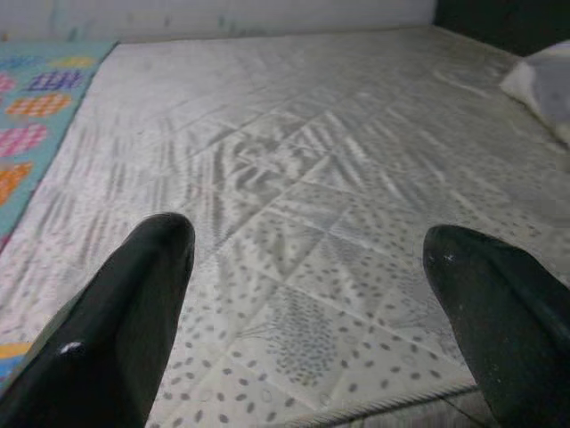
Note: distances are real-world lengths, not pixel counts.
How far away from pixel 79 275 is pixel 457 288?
1.331 ft

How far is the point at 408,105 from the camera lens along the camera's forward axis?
0.775m

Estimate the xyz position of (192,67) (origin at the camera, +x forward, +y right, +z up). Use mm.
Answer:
(978, -262, 397)

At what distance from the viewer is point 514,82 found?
2.623 ft

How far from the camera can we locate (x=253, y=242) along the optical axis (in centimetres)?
42.5

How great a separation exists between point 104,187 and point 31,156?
0.620 feet

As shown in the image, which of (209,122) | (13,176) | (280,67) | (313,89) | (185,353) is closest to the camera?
(185,353)

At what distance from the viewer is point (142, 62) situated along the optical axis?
3.322 ft

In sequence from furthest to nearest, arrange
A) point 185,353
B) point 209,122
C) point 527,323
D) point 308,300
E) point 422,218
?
point 209,122 > point 422,218 > point 308,300 > point 185,353 > point 527,323

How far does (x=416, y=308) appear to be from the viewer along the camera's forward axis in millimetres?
352

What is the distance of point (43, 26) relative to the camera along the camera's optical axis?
1140 mm

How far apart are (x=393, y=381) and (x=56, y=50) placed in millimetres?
1267

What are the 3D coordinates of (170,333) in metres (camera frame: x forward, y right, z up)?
(0.086, -0.028, -0.029)

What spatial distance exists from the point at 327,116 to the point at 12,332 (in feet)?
1.946

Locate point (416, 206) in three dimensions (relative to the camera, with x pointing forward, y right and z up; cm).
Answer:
(48.3, 16.9, 1.0)

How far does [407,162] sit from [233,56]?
2.326 feet

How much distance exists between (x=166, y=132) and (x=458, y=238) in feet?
2.153

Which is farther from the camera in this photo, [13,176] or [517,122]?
[517,122]

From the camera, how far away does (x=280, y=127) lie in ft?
2.227

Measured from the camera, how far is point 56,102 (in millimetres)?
778

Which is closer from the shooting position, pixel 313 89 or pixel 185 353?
pixel 185 353

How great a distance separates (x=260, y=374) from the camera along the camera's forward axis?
0.301 metres
